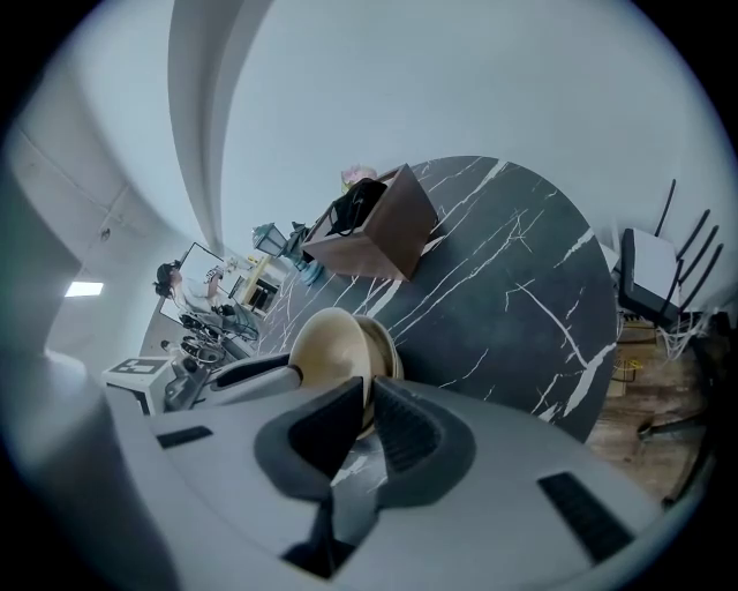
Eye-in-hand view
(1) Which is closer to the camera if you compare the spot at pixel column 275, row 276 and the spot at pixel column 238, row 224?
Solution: spot at pixel column 238, row 224
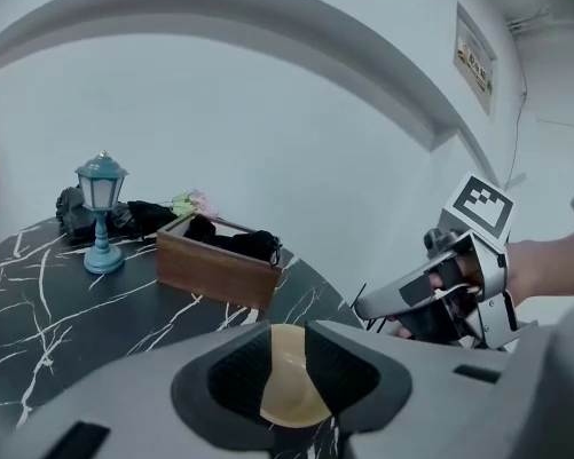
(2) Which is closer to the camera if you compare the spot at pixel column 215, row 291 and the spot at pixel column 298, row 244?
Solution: spot at pixel column 215, row 291
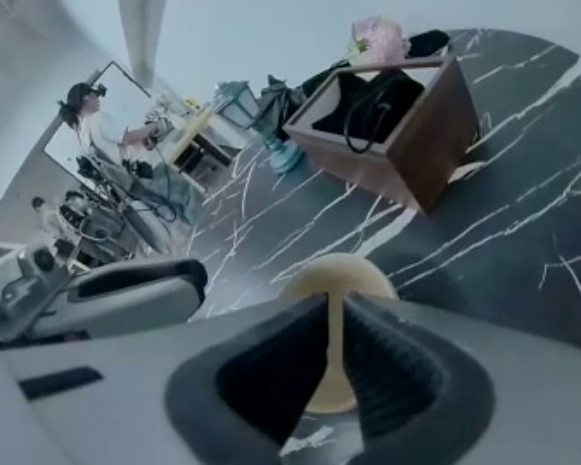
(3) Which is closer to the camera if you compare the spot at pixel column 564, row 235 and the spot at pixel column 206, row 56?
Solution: spot at pixel column 564, row 235
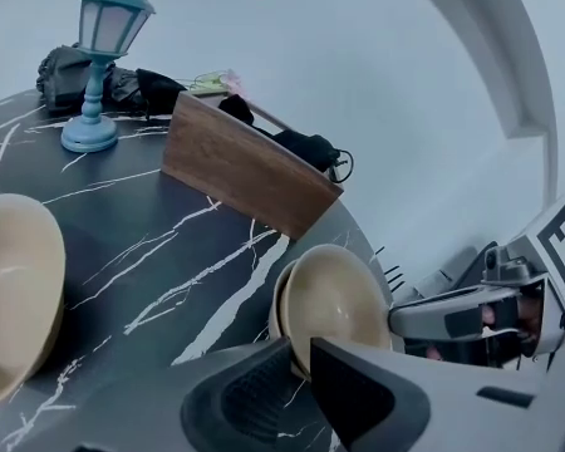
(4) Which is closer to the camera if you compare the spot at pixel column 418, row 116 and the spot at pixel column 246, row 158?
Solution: spot at pixel column 246, row 158
